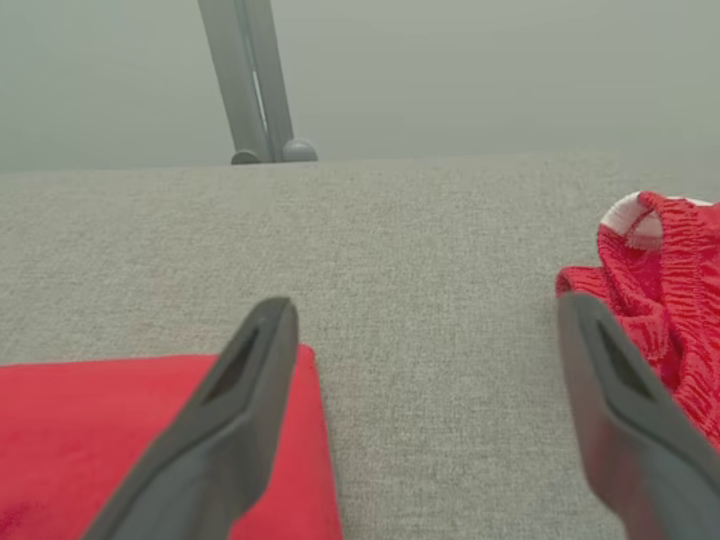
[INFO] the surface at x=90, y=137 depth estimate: 762 millimeters.
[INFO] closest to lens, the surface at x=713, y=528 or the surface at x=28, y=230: The surface at x=713, y=528.
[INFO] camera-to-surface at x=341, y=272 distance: 331 millimeters.
